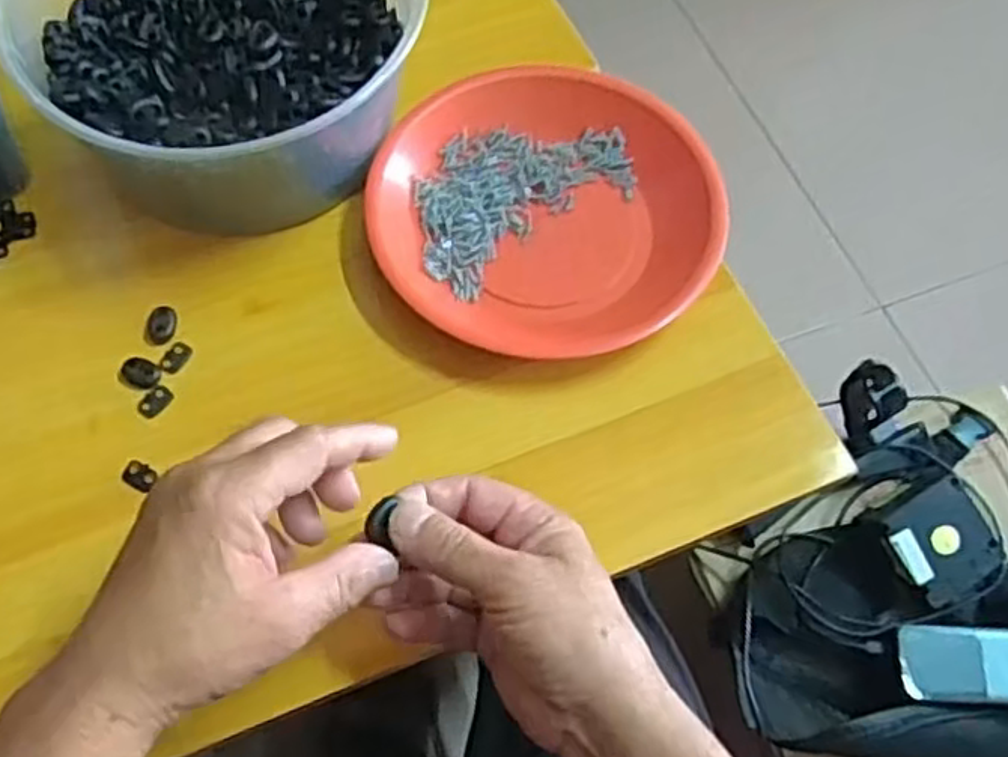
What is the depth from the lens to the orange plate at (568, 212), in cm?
52.9
